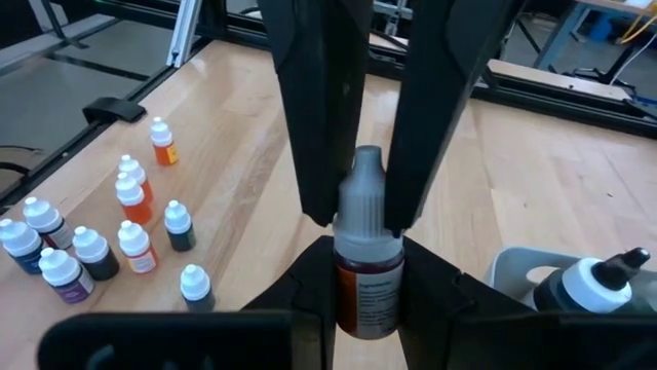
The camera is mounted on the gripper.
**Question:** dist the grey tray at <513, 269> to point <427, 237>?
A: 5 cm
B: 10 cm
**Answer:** B: 10 cm

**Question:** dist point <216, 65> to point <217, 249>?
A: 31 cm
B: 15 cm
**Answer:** A: 31 cm

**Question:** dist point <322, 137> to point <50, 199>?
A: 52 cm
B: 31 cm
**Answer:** B: 31 cm

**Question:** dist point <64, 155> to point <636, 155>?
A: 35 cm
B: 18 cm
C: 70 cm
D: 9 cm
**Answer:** C: 70 cm

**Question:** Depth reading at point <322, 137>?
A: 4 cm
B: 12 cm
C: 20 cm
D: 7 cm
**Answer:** D: 7 cm

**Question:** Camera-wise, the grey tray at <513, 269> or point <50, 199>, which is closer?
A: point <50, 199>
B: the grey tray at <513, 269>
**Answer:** B: the grey tray at <513, 269>

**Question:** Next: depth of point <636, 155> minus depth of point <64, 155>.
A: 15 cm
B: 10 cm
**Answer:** A: 15 cm

